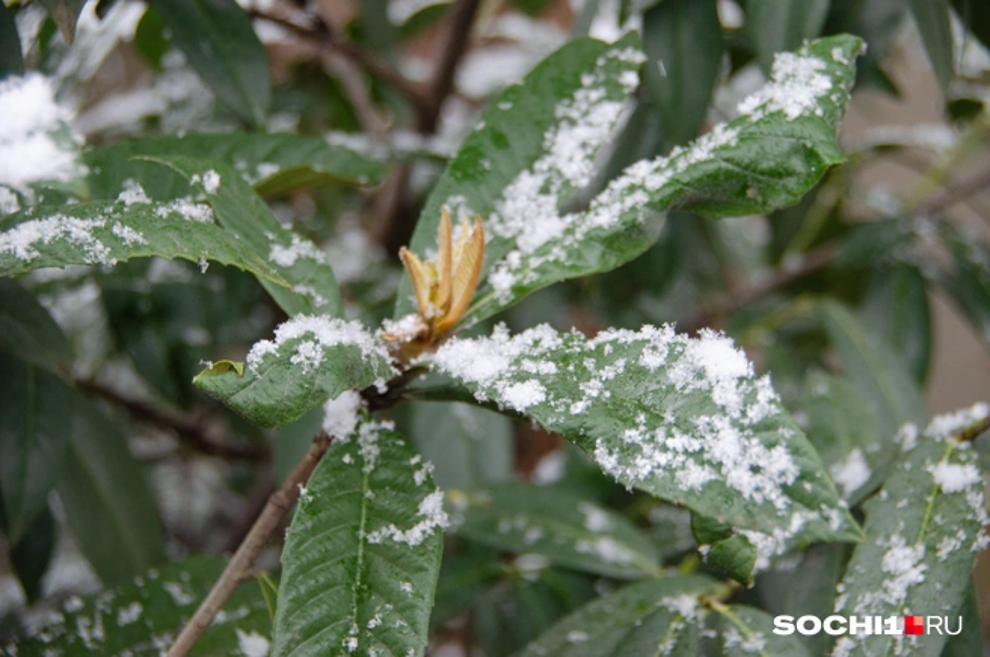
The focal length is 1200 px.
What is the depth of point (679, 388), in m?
0.433
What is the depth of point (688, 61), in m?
0.639
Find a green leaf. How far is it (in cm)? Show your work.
Pixel: (666, 423)
Opposite edges: (455, 339), (856, 529)
Size in pixels = sqrt((856 - 455)**2 + (529 - 339)**2) = 444 px
Actual size ~ 16.0 cm
Depth = focal length * actual size / size in pixels = 1200 * 16.0 / 444 = 43.2 cm
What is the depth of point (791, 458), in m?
0.432
